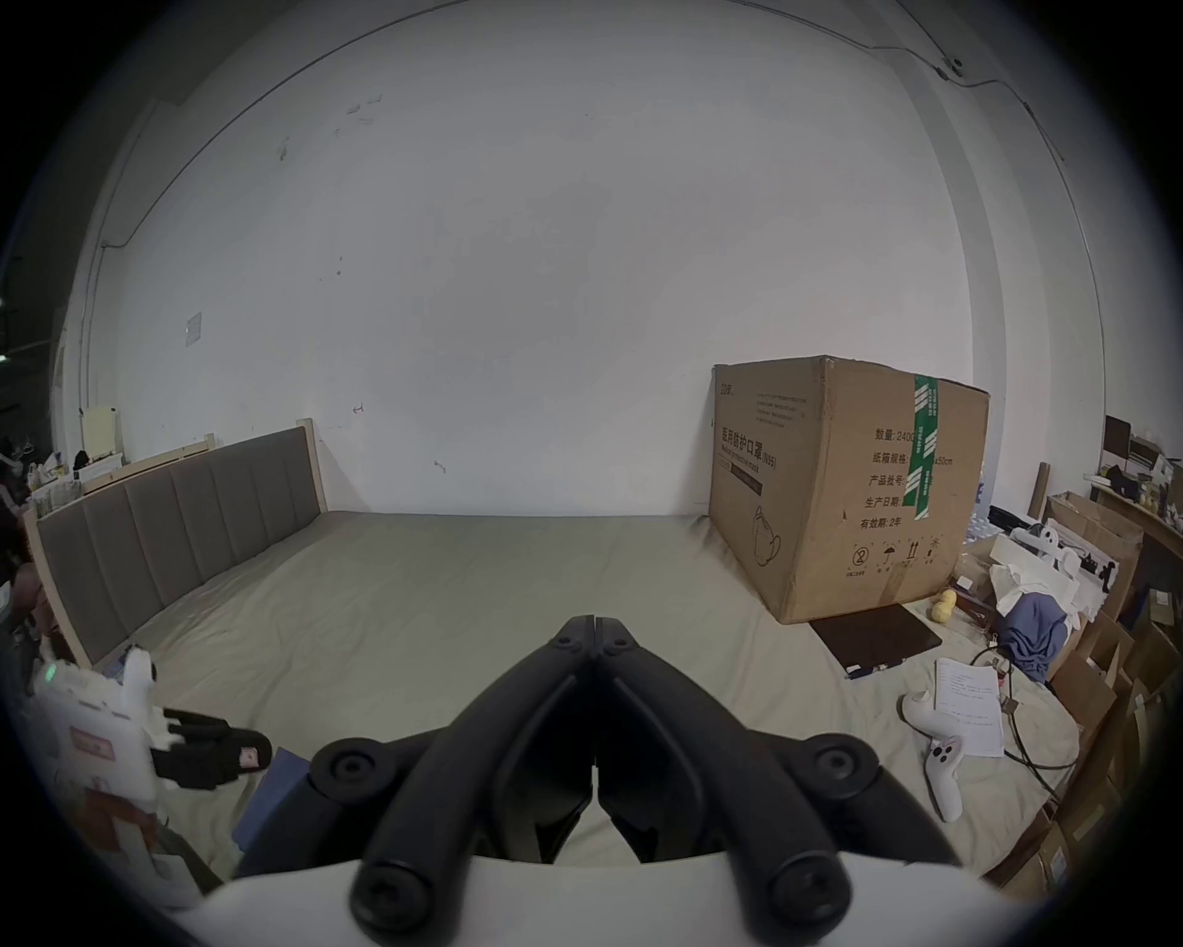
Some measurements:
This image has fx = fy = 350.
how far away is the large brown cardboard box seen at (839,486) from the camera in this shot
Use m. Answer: 0.500
